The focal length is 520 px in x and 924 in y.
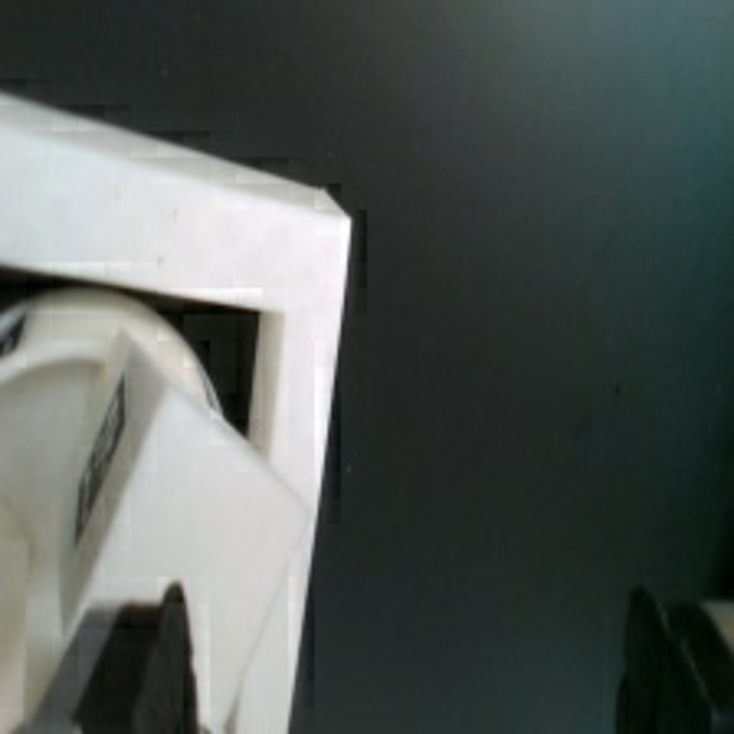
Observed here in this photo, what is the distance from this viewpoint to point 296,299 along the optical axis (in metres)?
0.17

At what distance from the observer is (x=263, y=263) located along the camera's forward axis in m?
0.16

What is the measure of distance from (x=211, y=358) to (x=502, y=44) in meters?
0.14

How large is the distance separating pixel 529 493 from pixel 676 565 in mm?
149

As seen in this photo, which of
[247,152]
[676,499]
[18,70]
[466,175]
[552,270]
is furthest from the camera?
[676,499]

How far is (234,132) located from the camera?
176 millimetres

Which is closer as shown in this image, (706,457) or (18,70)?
(18,70)

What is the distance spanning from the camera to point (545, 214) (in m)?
0.24

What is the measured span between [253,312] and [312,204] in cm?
3.8

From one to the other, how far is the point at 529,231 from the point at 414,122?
0.07 m

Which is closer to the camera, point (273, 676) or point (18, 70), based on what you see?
point (18, 70)

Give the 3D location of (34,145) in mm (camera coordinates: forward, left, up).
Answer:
(129, 84, 30)

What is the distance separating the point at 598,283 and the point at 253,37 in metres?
0.18

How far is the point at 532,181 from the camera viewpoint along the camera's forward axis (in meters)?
0.23

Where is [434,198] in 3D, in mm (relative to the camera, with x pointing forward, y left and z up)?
(214, -26, 38)

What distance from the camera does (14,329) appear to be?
0.14 metres

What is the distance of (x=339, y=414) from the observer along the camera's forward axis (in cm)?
21.6

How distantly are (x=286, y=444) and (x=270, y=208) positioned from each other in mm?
46

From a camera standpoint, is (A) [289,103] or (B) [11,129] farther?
(A) [289,103]

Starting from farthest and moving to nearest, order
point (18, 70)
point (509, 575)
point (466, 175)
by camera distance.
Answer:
1. point (509, 575)
2. point (466, 175)
3. point (18, 70)

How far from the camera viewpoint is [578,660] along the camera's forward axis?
32.5cm

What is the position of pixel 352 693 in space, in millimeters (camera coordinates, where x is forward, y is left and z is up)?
(252, 10, -91)

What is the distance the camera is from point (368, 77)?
192 mm
